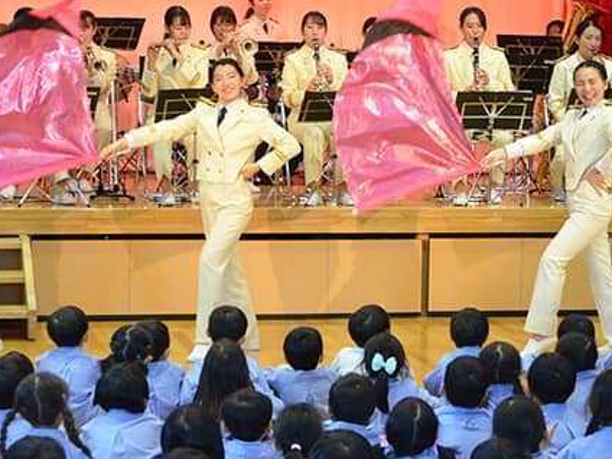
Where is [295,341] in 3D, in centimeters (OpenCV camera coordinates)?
(-4, 44, 608)

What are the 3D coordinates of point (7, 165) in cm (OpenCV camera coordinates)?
(-158, -34, 818)

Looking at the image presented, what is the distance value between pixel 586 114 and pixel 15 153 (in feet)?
10.1

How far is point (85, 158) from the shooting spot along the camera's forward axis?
8035 mm

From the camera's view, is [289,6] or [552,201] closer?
[552,201]

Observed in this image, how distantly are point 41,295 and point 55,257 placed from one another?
248mm

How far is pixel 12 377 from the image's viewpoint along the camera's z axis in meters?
5.42

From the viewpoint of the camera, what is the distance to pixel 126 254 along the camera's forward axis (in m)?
9.60

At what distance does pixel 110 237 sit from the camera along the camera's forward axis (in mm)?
9583

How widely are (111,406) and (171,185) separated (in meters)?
5.59

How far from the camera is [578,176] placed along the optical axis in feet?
28.1

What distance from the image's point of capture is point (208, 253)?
835 cm

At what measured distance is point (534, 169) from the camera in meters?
12.0

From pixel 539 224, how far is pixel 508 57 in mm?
2260

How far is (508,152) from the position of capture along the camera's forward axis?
8.40 meters

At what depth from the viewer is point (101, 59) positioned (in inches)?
437

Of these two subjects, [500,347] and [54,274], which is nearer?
[500,347]

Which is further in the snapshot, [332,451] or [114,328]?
[114,328]

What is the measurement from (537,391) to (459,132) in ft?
8.90

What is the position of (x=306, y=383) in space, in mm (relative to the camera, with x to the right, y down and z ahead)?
(3, 617, 6248)

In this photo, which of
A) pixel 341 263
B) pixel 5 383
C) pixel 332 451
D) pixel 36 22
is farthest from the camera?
pixel 341 263

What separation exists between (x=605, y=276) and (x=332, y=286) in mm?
1931

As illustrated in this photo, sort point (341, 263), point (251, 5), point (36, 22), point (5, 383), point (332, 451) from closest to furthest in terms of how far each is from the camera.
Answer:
point (332, 451) < point (5, 383) < point (36, 22) < point (341, 263) < point (251, 5)
